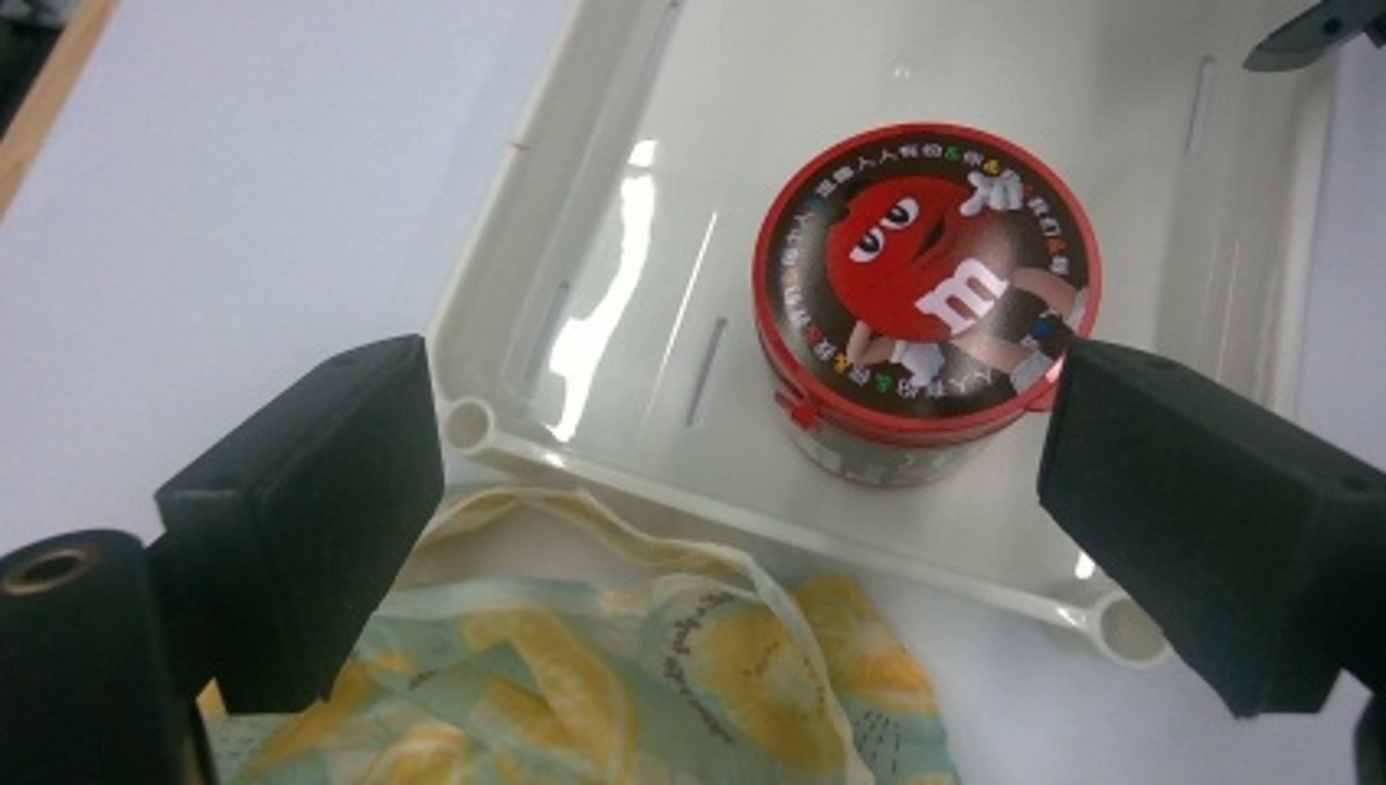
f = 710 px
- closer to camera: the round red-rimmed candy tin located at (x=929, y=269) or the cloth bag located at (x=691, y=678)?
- the round red-rimmed candy tin
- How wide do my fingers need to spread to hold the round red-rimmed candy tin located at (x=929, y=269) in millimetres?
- about 66 mm
